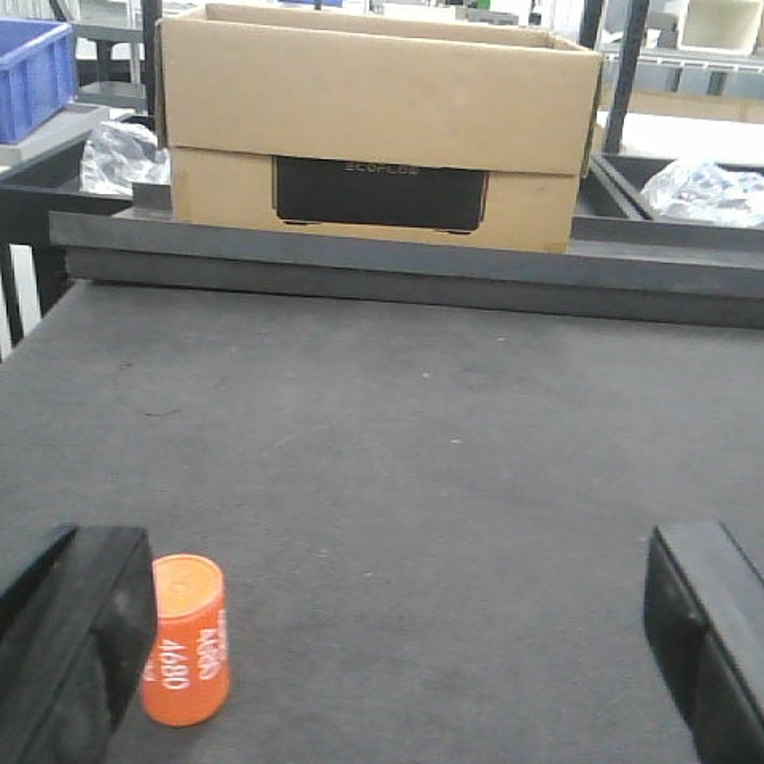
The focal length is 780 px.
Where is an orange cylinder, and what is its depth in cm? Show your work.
Location: (187, 677)
Edges: (186, 554), (186, 725)
Size in pixels = 725 - 554 = 171 px
Actual size: about 8.6 cm
Distance = focal length * actual size / size in pixels = 780 * 8.6 / 171 = 39.2 cm
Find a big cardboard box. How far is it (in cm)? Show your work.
Location: (314, 120)
Edges: (164, 109), (587, 145)
Size in pixels = sqrt((587 - 164)^2 + (145 - 109)^2) = 425 px
Actual size: about 45.5 cm
Distance = focal length * actual size / size in pixels = 780 * 45.5 / 425 = 83.5 cm
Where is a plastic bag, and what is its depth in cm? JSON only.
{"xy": [693, 190], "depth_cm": 157.6}
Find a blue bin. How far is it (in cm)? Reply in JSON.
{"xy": [10, 64], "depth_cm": 137.1}
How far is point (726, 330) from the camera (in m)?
0.912
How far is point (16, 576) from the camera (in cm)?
9.2
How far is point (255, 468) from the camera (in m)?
0.614
